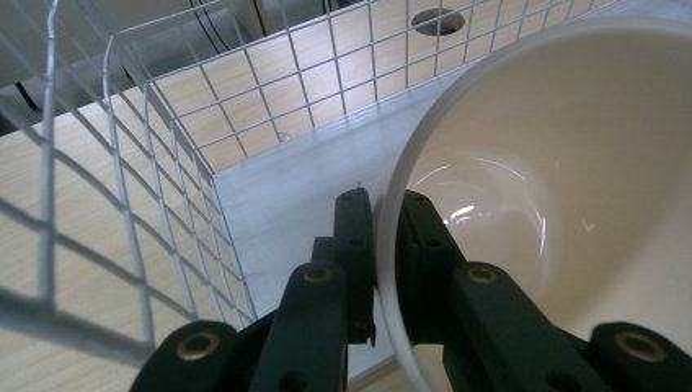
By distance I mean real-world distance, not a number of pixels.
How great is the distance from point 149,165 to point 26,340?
131 mm

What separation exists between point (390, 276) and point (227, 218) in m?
0.16

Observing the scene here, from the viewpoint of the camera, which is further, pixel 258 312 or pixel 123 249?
pixel 123 249

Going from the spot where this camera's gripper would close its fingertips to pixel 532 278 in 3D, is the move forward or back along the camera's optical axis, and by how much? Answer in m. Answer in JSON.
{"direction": "forward", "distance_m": 0.048}

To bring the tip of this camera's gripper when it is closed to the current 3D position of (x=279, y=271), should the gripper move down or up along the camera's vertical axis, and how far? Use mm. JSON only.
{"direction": "down", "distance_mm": 33}

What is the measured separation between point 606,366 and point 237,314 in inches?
5.32

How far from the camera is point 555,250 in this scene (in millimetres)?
164

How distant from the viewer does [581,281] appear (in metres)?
0.15

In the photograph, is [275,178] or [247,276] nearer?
[247,276]

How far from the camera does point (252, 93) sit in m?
0.30

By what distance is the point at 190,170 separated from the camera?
256mm

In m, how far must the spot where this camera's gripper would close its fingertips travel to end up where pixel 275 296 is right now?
0.09

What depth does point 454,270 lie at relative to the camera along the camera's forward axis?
72 mm

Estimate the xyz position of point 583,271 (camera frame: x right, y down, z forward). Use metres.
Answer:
(0.105, 0.034, 0.156)

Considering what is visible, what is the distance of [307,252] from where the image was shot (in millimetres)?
193

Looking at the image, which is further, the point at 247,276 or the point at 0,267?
the point at 0,267

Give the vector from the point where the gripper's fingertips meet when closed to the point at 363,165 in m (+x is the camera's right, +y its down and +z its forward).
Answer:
(0.001, -0.027, 0.111)

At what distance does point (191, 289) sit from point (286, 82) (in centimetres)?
18.7

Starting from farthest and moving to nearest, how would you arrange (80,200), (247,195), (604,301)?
1. (80,200)
2. (247,195)
3. (604,301)

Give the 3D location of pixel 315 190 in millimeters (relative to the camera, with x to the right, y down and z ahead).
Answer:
(-19, -4, 217)

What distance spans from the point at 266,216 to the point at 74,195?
166 mm

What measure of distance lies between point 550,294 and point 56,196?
1.083ft

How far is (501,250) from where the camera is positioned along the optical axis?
16.7cm

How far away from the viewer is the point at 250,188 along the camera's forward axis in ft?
0.73

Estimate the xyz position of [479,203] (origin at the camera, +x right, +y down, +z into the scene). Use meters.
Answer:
(0.064, 0.003, 0.171)

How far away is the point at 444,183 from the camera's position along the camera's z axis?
17.2cm

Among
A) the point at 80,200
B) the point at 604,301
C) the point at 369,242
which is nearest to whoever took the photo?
the point at 369,242
